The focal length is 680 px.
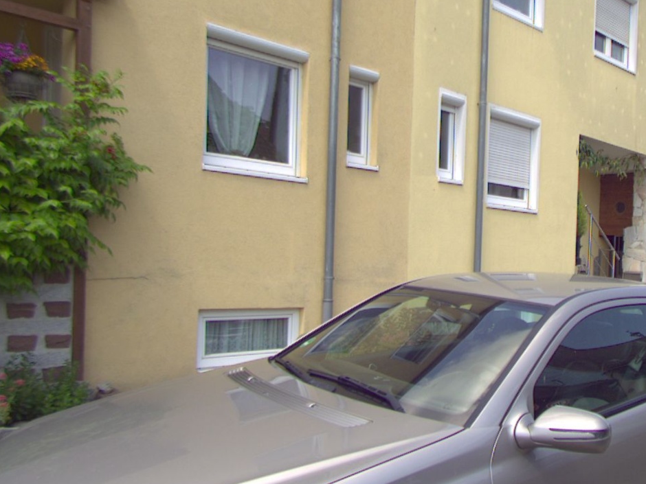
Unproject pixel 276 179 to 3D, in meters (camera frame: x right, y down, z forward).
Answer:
(-0.45, -0.63, 7.40)

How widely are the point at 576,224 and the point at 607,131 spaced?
1899 millimetres

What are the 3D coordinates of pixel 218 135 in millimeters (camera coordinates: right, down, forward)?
(-1024, -1046, 7374)

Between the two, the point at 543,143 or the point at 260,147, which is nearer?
the point at 260,147

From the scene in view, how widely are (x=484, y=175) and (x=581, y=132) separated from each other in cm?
285

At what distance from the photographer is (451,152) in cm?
918

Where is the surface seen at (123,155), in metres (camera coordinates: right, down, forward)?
(-1.69, -0.71, 6.38)

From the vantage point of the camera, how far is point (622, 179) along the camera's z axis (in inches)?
529

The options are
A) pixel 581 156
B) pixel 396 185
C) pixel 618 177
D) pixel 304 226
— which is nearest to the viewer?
pixel 304 226

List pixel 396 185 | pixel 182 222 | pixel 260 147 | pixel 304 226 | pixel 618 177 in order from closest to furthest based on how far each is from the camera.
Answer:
pixel 182 222 → pixel 304 226 → pixel 396 185 → pixel 260 147 → pixel 618 177

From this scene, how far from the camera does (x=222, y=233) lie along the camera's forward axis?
23.0 ft

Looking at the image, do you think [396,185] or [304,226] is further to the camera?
[396,185]

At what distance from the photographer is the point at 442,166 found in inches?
359

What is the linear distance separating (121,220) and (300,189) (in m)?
1.92

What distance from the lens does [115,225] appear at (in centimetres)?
645

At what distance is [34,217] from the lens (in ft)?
17.3

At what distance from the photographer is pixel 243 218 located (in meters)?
7.18

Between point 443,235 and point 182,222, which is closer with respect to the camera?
point 182,222

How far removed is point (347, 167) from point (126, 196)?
2.51m

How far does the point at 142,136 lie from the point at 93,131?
0.62 meters

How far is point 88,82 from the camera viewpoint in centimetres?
575

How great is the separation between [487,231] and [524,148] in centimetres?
157

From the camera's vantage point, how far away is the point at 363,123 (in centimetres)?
818
